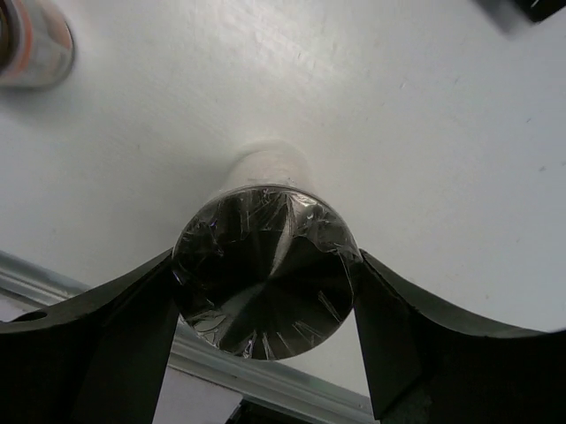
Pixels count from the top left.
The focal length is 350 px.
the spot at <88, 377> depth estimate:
0.074 metres.
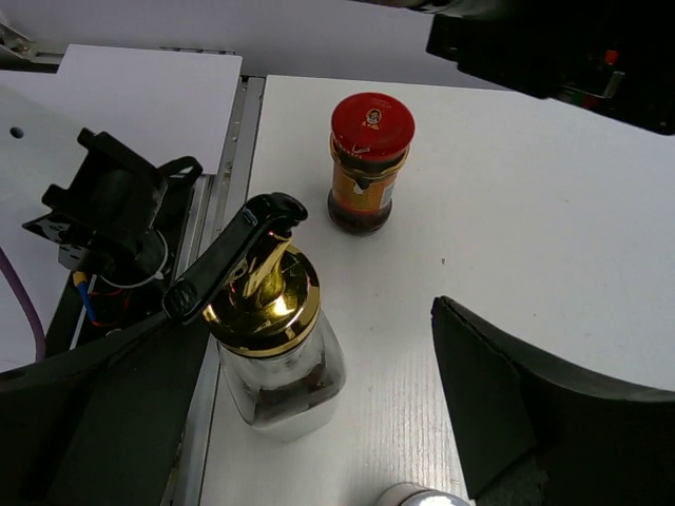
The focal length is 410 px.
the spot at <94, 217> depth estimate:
0.265 metres.
